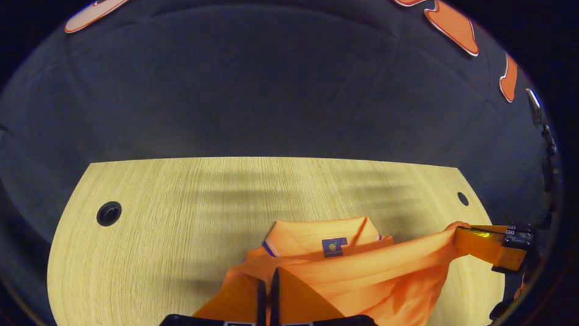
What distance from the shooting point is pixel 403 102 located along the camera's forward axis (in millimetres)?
294

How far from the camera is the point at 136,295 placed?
132 millimetres

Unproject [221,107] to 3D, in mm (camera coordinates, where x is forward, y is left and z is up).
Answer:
(282, 102, 102)

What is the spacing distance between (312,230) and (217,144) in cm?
23.6

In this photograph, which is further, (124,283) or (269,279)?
(124,283)

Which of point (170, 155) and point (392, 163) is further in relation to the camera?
point (392, 163)

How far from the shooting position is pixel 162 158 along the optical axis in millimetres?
342

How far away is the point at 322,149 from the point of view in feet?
1.251

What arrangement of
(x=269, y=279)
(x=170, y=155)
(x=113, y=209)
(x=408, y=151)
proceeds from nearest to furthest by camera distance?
(x=269, y=279) → (x=113, y=209) → (x=170, y=155) → (x=408, y=151)

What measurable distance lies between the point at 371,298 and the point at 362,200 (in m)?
0.188

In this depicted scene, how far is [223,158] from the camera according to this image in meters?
0.361

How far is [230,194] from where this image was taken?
294 mm

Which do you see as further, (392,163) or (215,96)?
(392,163)

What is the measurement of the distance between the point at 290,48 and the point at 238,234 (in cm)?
29.4

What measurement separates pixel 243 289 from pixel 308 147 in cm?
31.1

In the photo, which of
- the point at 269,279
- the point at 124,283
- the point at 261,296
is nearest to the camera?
the point at 261,296

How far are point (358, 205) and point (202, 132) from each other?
30.4cm

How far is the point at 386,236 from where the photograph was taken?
26.5 centimetres

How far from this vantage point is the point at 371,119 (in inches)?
12.90

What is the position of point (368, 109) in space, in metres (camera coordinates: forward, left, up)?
(0.309, -0.136, 0.108)

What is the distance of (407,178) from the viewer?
1.298 ft

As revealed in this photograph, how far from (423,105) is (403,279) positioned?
0.341 metres

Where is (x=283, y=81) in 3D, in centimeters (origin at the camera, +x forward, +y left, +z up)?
(26.0, 0.6, 13.4)
